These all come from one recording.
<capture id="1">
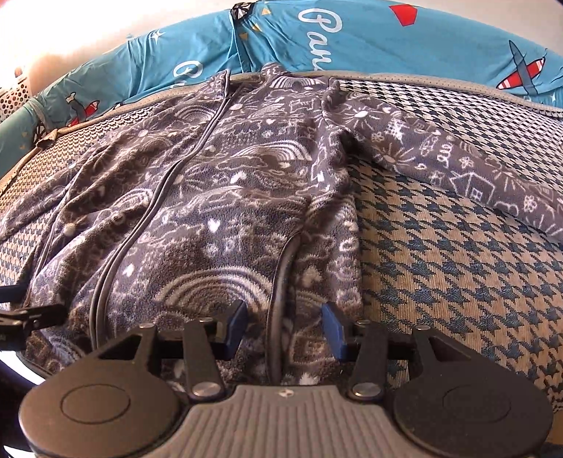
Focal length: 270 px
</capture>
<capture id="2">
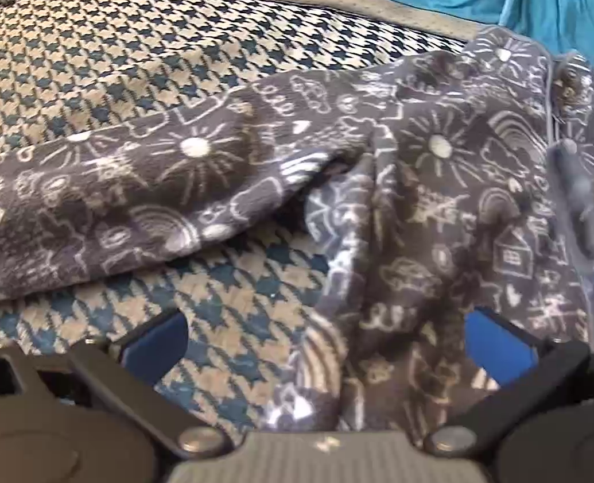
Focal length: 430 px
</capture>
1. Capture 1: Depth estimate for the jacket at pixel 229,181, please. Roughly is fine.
It's about 26 cm away.
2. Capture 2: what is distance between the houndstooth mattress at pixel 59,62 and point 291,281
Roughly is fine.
It's about 27 cm.
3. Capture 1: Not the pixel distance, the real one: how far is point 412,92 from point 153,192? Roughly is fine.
Around 43 cm, point to point.
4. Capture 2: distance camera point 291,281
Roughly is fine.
Looks like 23 cm.
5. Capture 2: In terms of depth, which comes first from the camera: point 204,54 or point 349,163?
That would be point 349,163.
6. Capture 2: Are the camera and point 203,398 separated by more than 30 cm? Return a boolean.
false
